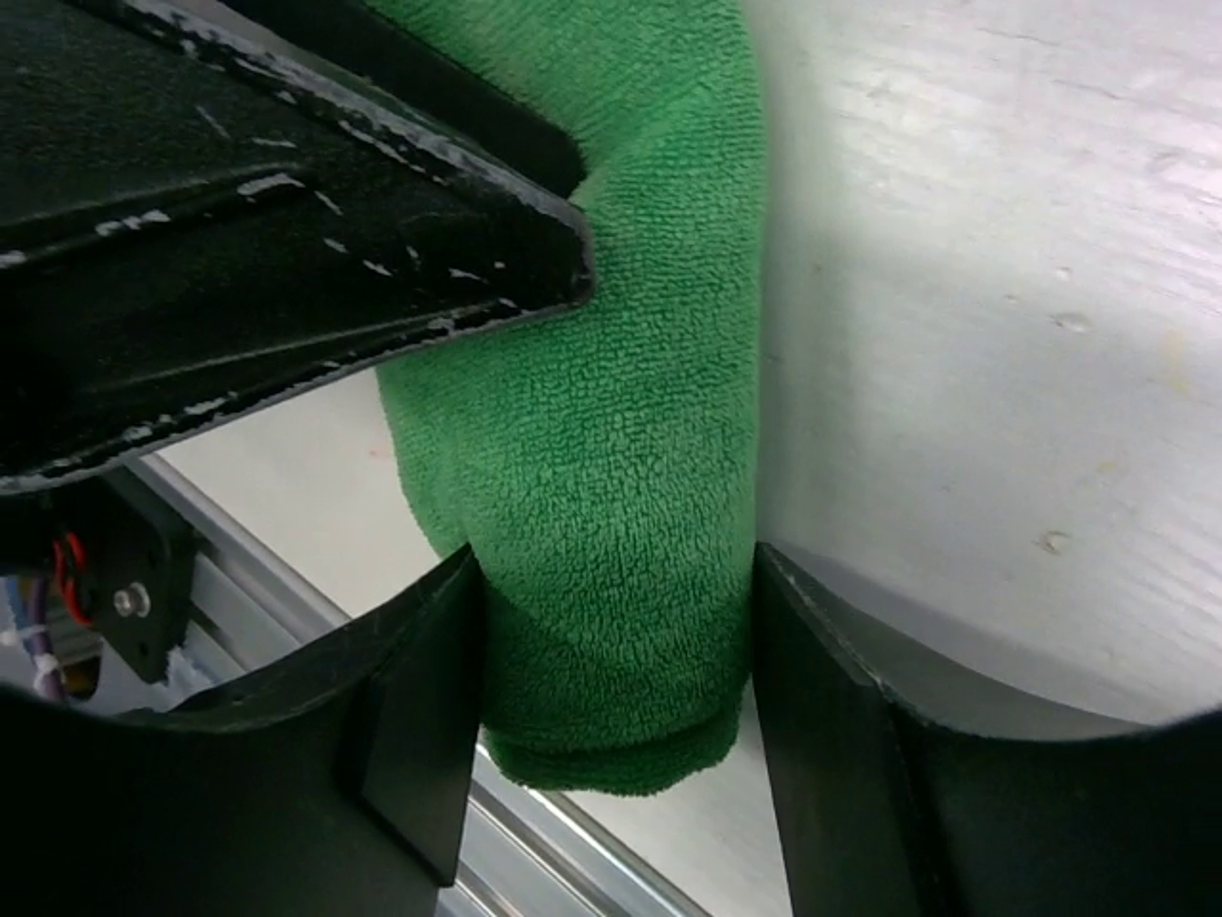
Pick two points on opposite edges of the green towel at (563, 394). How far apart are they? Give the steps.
Real span ≈ 6.9 cm
Edge pixels: (385, 401), (757, 388)
Span in the image = sqrt((757 - 385)^2 + (401 - 388)^2) = 372 px
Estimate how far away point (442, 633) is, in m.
0.106
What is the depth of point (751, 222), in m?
0.120
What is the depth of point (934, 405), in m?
0.131
